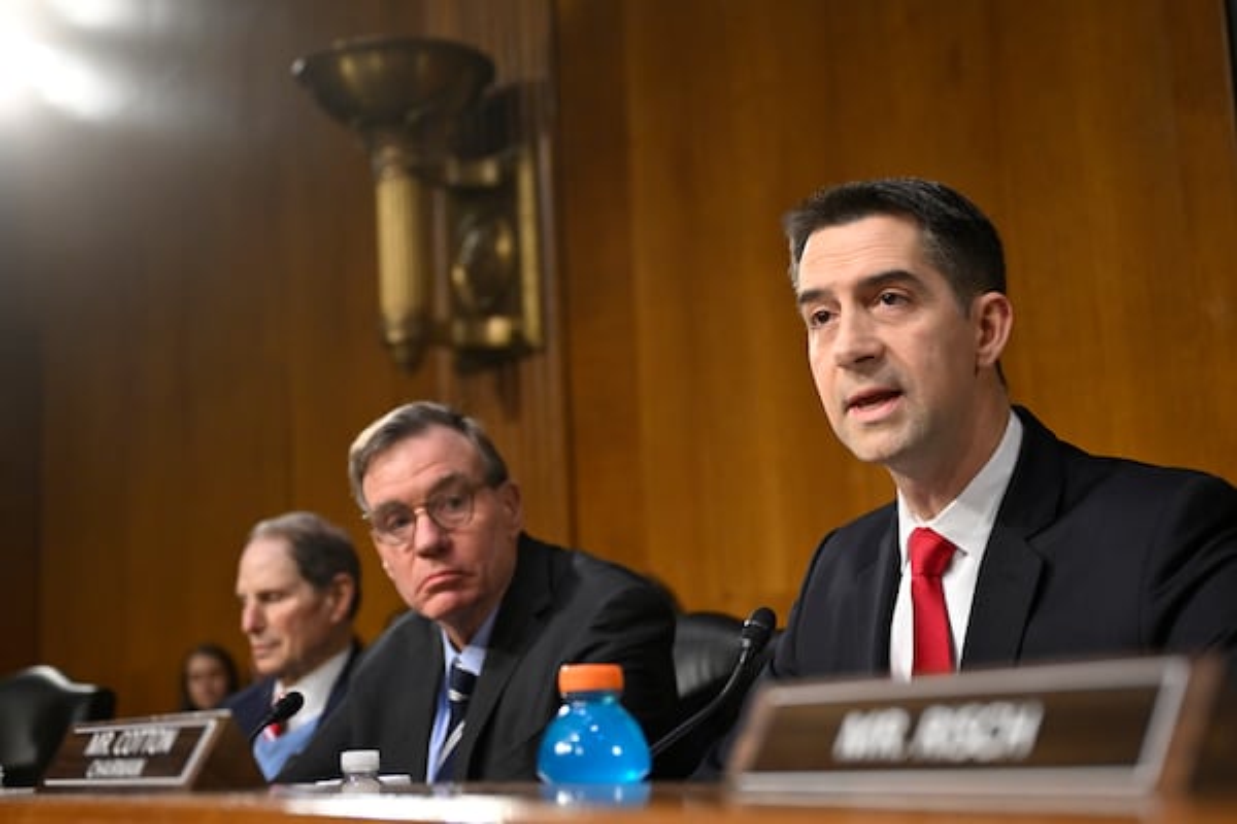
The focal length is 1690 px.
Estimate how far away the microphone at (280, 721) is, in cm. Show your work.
Opposite edges: (299, 691), (253, 745)
Real span across the view ≈ 10.3 cm
Span in pixels = sqrt((299 - 253)^2 + (745 - 691)^2) = 71 px
Depth = focal length * real span / span in pixels = 1690 * 10.3 / 71 = 245.2 cm
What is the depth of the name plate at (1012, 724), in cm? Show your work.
Opposite edges: (739, 733), (1236, 730)
Real span across the view ≈ 30.4 cm
Span in pixels = sqrt((1236 - 739)^2 + (733 - 730)^2) = 497 px
Depth = focal length * real span / span in pixels = 1690 * 30.4 / 497 = 103.4 cm
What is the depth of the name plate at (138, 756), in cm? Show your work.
Opposite edges: (42, 779), (264, 779)
Real span across the view ≈ 24.8 cm
Span in pixels = 264 - 42 = 222 px
Depth = focal length * real span / span in pixels = 1690 * 24.8 / 222 = 188.8 cm
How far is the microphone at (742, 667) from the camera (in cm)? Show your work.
Opposite edges: (769, 608), (659, 757)
Real span across the view ≈ 24.3 cm
Span in pixels = sqrt((769 - 659)^2 + (757 - 608)^2) = 185 px
Depth = focal length * real span / span in pixels = 1690 * 24.3 / 185 = 222.0 cm
